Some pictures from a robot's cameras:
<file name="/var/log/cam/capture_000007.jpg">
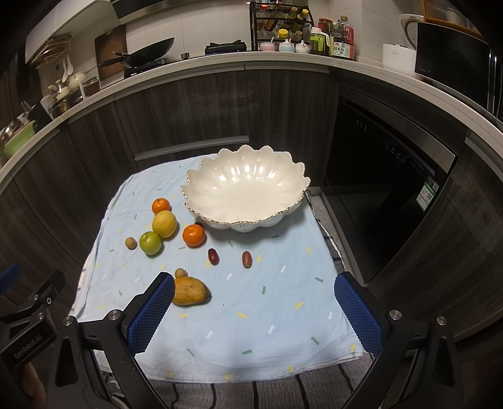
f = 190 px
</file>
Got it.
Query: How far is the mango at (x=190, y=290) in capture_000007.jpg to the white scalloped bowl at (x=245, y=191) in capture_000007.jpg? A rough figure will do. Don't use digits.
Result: Twenty-eight centimetres
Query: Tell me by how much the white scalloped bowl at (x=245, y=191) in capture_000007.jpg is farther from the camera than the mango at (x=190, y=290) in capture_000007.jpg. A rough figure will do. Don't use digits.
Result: Twenty centimetres
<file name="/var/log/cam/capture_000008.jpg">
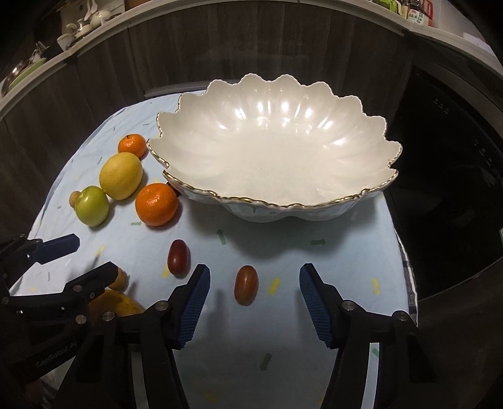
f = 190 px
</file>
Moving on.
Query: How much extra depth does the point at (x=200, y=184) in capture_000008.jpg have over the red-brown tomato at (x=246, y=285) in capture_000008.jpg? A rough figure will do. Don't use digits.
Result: Five centimetres
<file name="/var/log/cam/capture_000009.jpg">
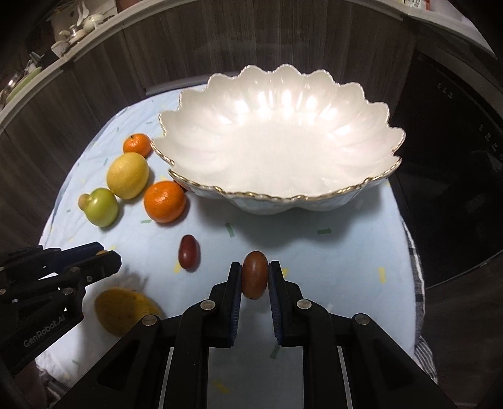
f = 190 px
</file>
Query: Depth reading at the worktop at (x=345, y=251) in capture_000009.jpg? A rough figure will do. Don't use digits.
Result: Sixteen centimetres
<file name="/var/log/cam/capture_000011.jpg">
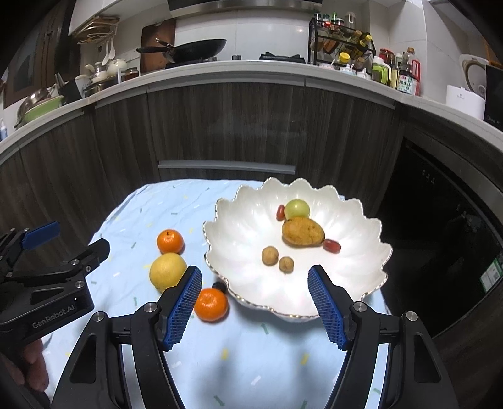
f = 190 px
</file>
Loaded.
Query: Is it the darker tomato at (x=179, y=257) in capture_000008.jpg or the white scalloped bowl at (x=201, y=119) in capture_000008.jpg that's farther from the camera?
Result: The white scalloped bowl
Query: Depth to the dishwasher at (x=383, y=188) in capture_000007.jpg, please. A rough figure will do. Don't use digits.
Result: Fifty-four centimetres
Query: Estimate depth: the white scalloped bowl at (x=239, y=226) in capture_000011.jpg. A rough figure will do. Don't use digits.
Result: Thirty-four centimetres
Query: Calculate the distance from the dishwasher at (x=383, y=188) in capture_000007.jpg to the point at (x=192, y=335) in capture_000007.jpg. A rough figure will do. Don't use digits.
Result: Sixty-seven centimetres
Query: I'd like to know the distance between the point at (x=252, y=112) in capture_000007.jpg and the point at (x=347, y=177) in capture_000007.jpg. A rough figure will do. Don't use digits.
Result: Fifty centimetres
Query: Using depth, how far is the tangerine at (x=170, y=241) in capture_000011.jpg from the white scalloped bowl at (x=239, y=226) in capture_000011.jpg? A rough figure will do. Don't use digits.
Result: Twelve centimetres
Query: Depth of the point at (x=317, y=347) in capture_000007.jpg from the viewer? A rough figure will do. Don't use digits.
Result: Twenty-three centimetres
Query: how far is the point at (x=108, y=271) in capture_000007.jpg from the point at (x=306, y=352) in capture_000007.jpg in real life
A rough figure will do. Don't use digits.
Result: Forty-three centimetres
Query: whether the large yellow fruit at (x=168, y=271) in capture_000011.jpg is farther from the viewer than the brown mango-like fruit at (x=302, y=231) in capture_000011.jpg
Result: No
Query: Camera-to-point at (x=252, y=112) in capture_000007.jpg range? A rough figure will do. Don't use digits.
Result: Seventy-six centimetres
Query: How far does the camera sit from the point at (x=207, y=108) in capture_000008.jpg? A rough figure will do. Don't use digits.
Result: Twenty-six centimetres
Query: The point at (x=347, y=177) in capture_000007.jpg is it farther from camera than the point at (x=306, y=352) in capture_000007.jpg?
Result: Yes
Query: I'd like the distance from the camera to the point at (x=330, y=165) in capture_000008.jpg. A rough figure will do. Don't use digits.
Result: Twenty-three centimetres
